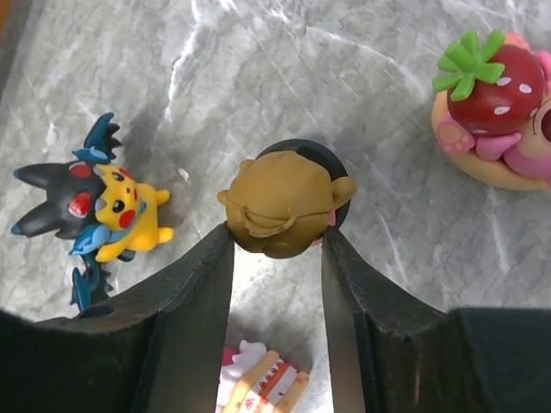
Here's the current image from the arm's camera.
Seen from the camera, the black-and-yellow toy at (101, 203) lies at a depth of 0.17 meters.
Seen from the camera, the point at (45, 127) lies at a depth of 0.24 meters.
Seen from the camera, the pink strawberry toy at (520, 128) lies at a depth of 0.14 meters.
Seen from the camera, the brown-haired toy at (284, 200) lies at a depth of 0.14 meters.
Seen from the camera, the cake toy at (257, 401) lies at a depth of 0.17 meters.
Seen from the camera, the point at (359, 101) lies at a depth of 0.19 meters.
